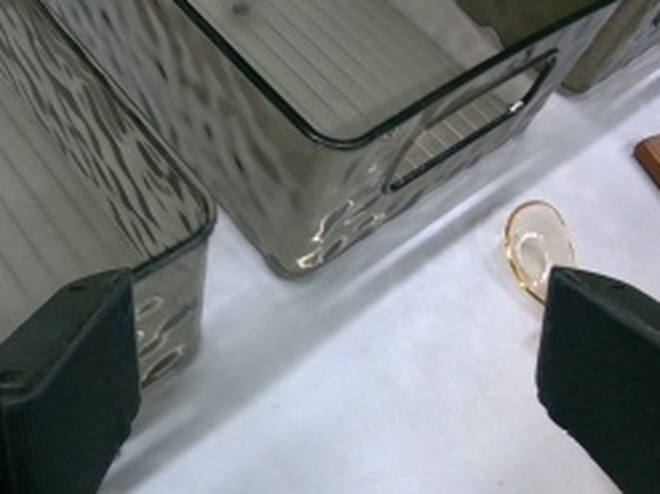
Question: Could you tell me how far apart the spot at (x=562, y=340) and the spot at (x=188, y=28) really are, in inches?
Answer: 5.2

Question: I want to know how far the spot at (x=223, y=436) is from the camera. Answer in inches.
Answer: 7.0

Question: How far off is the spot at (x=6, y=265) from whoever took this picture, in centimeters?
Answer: 18.9

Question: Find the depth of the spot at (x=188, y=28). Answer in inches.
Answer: 6.6

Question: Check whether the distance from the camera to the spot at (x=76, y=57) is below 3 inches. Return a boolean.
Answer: False

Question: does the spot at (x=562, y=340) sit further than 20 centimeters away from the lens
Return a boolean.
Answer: False

